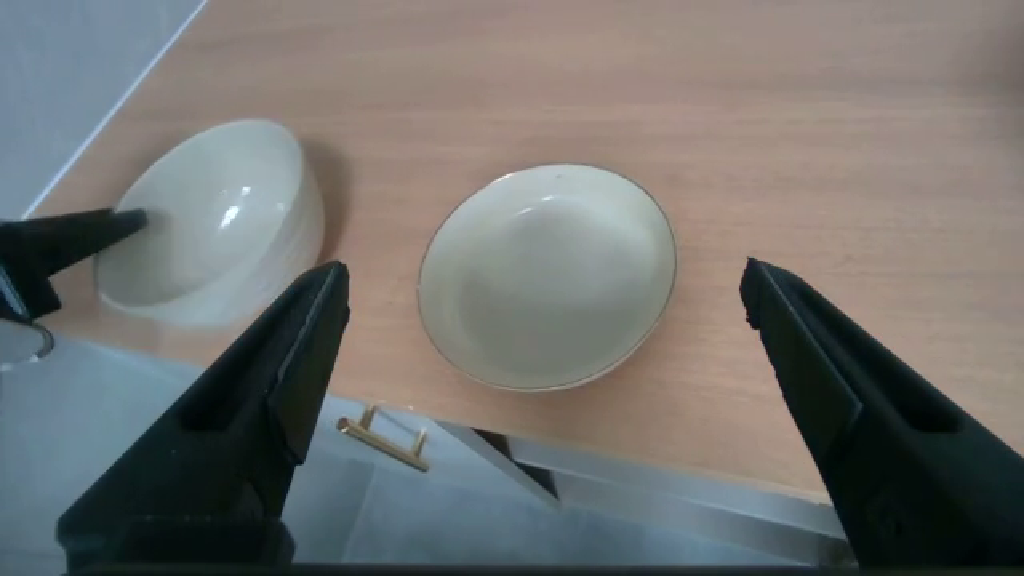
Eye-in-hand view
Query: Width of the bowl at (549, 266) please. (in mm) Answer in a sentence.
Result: The width of the bowl at (549, 266) is 135 millimetres.
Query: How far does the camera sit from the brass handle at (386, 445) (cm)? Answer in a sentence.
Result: Relative to the camera, the brass handle at (386, 445) sits at a depth of 39 centimetres.
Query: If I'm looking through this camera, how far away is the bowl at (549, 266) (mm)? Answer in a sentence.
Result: The bowl at (549, 266) appears at a camera distance of 294 millimetres.
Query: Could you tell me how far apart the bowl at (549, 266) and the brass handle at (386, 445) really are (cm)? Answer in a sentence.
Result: Going straight from the bowl at (549, 266) to the brass handle at (386, 445) covers 20 centimetres.
